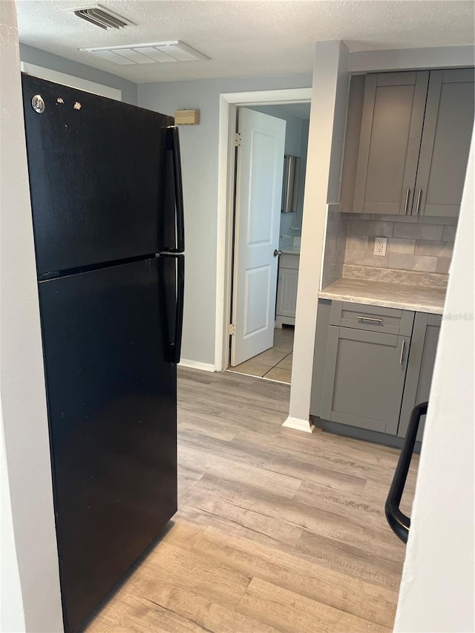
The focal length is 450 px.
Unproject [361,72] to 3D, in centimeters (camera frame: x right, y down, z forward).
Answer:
(75, -147, 272)

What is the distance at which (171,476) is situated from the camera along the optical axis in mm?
2043

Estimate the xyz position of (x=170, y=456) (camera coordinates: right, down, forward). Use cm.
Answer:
(-30, 62, 201)

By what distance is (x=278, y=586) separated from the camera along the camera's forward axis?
1.82 meters

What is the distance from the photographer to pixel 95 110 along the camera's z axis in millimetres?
1343

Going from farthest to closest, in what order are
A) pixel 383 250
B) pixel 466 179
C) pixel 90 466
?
pixel 383 250
pixel 90 466
pixel 466 179

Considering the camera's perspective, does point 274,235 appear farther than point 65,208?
Yes

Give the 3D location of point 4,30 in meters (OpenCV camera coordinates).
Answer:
(-0.50, -0.61, 0.97)

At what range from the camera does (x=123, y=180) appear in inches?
59.1

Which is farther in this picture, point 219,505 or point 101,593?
point 219,505

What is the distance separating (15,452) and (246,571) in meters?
1.18

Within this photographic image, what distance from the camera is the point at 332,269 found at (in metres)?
3.05

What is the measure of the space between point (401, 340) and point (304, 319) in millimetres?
598

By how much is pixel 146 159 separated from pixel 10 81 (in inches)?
24.4

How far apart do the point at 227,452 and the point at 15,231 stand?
2019mm

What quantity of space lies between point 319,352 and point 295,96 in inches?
72.3

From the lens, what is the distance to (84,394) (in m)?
1.44

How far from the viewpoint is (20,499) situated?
47.5 inches

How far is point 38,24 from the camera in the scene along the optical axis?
239 centimetres

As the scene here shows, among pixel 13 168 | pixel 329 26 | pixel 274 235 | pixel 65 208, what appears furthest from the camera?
pixel 274 235

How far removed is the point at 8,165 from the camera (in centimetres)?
105

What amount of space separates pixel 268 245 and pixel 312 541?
2.74 meters

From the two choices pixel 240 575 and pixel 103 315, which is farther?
pixel 240 575
